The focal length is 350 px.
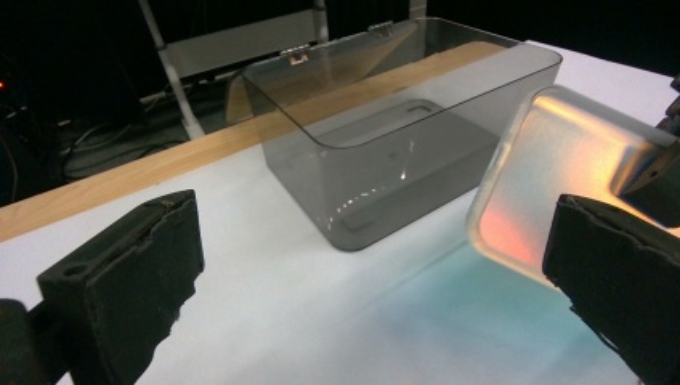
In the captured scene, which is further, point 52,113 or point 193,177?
point 52,113

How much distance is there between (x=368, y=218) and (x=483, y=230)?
0.372 feet

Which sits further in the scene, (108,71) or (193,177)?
(108,71)

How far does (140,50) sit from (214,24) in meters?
0.322

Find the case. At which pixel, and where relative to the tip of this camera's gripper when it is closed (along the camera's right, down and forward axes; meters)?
(560, 169), offset (0.082, -0.017, 0.030)

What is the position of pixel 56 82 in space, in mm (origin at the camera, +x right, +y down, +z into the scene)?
(-1145, -446, 1396)

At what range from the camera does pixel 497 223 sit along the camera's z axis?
149 millimetres

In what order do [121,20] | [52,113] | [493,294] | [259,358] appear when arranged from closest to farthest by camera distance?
[259,358] < [493,294] < [121,20] < [52,113]

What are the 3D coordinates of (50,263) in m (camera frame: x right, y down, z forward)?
(-0.240, 0.059, 0.286)

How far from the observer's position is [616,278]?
0.069 m

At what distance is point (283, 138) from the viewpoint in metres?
0.269

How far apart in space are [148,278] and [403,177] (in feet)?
0.663

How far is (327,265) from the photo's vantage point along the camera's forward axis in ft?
0.870

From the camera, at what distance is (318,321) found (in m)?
0.232

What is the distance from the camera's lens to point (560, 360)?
0.665 feet

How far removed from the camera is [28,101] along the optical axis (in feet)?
4.609

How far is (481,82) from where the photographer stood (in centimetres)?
37.2
